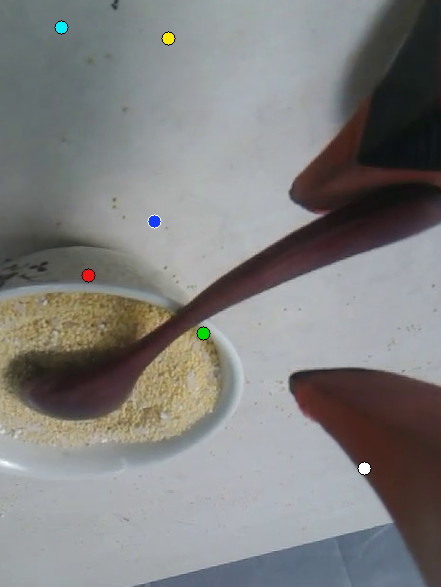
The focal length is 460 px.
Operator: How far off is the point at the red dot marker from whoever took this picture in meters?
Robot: About 0.142 meters.
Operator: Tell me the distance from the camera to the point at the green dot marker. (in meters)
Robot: About 0.173 meters.
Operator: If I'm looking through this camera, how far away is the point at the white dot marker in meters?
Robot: About 0.082 meters.
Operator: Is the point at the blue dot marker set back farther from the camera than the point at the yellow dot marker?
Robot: Yes.
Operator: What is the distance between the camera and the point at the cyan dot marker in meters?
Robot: About 0.136 meters.
